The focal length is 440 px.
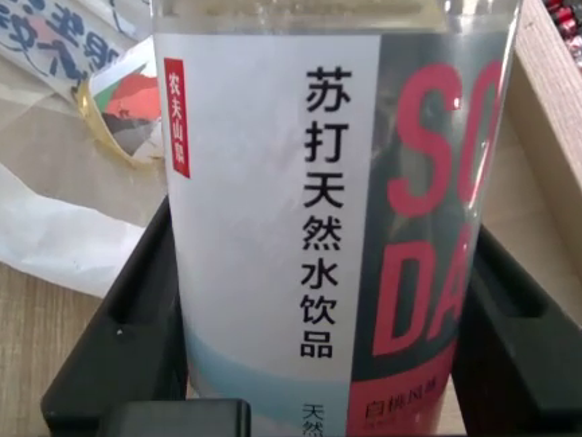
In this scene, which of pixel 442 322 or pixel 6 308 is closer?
pixel 442 322

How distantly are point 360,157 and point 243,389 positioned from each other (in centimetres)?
4.7

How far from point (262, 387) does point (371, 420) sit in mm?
21

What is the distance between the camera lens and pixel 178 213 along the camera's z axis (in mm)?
74

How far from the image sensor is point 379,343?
7.3 centimetres

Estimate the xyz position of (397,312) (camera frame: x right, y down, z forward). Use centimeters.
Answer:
(1.7, 1.5, 7.1)

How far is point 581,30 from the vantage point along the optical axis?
1470 mm

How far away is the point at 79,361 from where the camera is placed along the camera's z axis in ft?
0.228

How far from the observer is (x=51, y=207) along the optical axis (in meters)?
0.138

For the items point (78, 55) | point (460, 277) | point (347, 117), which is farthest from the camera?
point (78, 55)

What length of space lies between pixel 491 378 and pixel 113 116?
223mm

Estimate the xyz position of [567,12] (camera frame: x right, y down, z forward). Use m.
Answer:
(0.927, -0.692, 1.493)

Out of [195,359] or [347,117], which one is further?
[195,359]

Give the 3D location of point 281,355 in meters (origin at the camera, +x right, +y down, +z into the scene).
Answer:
(-0.002, 0.023, 0.073)

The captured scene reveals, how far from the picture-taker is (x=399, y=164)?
61mm

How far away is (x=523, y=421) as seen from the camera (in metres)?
0.071

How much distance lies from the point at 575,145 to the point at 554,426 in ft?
0.813

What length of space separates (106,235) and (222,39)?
115 millimetres

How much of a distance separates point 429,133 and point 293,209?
0.021 meters

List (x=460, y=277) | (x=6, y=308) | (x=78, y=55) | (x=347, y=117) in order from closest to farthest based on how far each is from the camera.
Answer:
(x=347, y=117) < (x=460, y=277) < (x=6, y=308) < (x=78, y=55)

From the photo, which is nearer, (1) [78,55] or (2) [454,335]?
(2) [454,335]

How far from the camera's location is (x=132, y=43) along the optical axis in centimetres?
29.1

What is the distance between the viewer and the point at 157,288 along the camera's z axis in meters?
0.087
